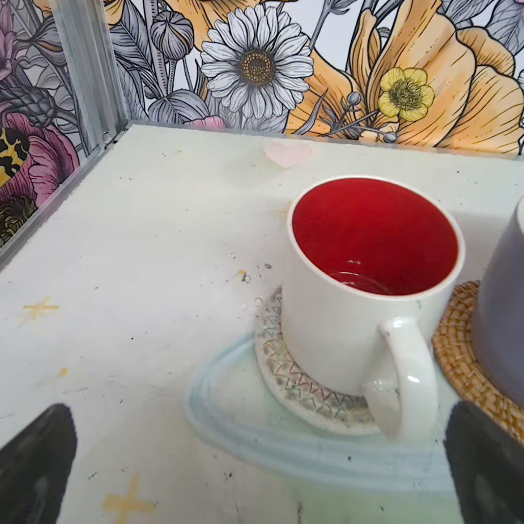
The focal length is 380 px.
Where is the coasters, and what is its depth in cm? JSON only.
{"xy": [297, 388], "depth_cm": 20.7}
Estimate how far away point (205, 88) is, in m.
0.465
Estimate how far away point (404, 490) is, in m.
0.180
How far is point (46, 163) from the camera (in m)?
0.411
